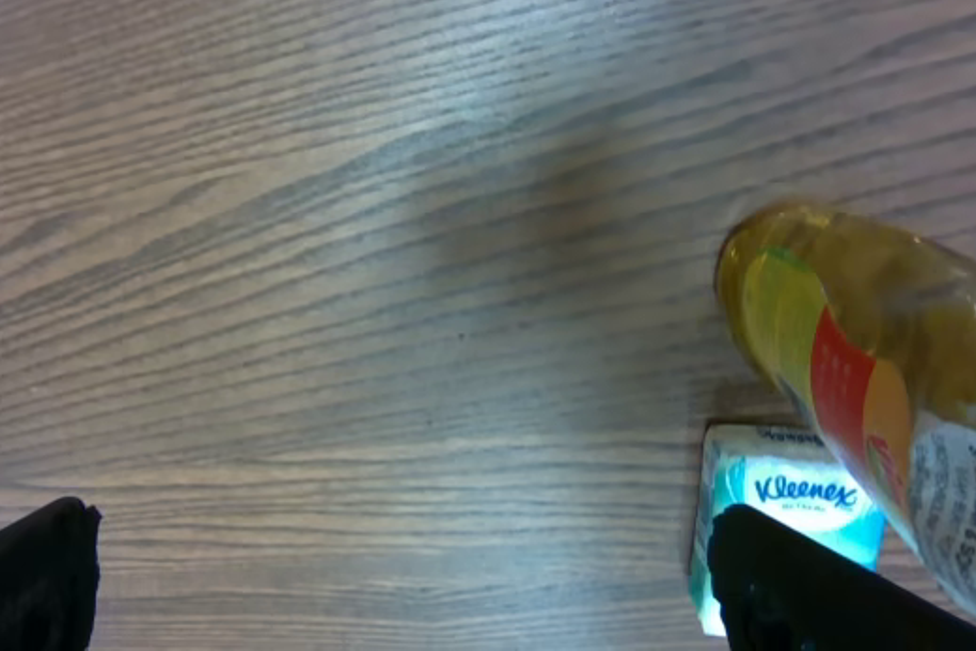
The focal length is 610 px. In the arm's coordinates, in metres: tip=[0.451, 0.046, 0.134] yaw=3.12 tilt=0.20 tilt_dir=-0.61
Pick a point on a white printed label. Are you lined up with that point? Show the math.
White printed label: at (965, 478)
Going straight down, the gripper lands at: (486, 289)
Error right in the picture ≈ 0.081 m
Error up in the picture ≈ 0.011 m (as if seen from straight overhead; perspective puts the point's pixel below the landing spot)
Picture right, in the arm's axes = (cos(yaw), sin(yaw)) = (cos(3.12), sin(3.12)) = (-1.000, 0.022)
Picture up, in the arm's axes = (-sin(yaw), cos(yaw)) = (-0.022, -1.000)
Move = error right × picture right + error up × picture up = 0.081 × (-1.000, 0.022) + 0.011 × (-0.022, -1.000) = (-0.081, -0.009) m
Target = tip + move = (0.451, 0.046) + (-0.081, -0.009) = (0.370, 0.037) m
Distance to move = √((-0.081)² + (-0.009)²) = 0.081 m
Lined up (within 0.02 m)? 0.081 ≥ 0.02, so no
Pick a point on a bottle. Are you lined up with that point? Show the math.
Bottle: at (879, 324)
Going straight down, the gripper lands at: (486, 289)
Error right in the picture ≈ 0.082 m
Error up in the picture ≈ 0.024 m (as if seen from straight overhead; perspective puts the point's pixel below the landing spot)
Picture right, in the arm's axes = (cos(yaw), sin(yaw)) = (cos(3.12), sin(3.12)) = (-1.000, 0.022)
Picture up, in the arm's axes = (-sin(yaw), cos(yaw)) = (-0.022, -1.000)
Move = error right × picture right + error up × picture up = 0.082 × (-1.000, 0.022) + 0.024 × (-0.022, -1.000) = (-0.083, -0.022) m
Target = tip + move = (0.451, 0.046) + (-0.083, -0.022) = (0.368, 0.024) m
Distance to move = √((-0.083)² + (-0.022)²) = 0.086 m
Lined up (within 0.02 m)? 0.086 ≥ 0.02, so no
